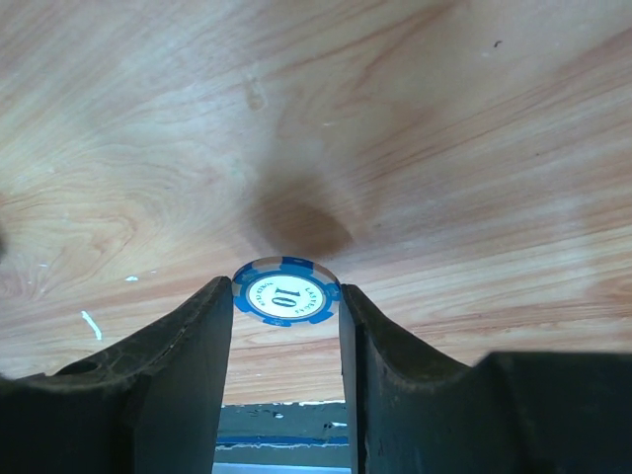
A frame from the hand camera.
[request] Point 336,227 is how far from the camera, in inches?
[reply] 5.8 in
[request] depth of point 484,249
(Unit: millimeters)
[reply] 142 mm
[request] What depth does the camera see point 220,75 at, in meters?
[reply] 0.111 m
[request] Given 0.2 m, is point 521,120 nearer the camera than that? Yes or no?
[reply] Yes
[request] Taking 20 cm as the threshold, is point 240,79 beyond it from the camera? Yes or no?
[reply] No
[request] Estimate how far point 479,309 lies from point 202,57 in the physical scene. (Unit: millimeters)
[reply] 133 mm
